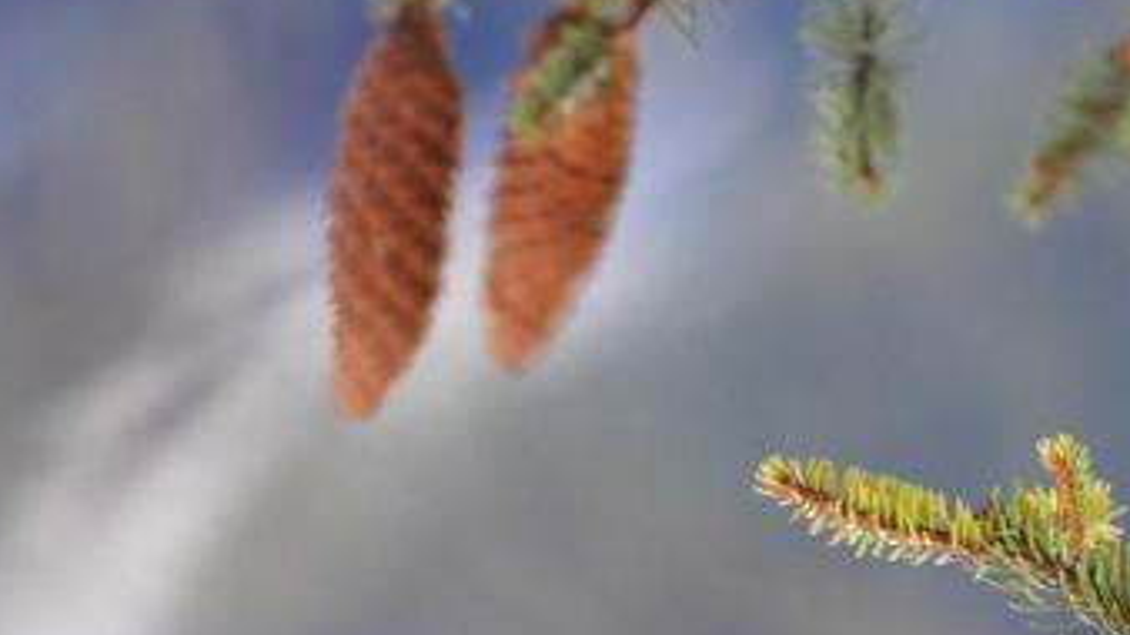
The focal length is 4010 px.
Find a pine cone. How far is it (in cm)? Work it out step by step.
Pixel: (392, 202)
Endpoints: (362, 416), (419, 1)
Span in pixels = sqrt((419 - 362)^2 + (416 - 1)^2) = 419 px
Actual span ≈ 12.2 cm
Depth = focal length * actual span / span in pixels = 4010 * 12.2 / 419 = 116.8 cm
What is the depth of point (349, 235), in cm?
116.6
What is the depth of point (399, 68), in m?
1.192
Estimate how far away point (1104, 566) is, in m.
0.988
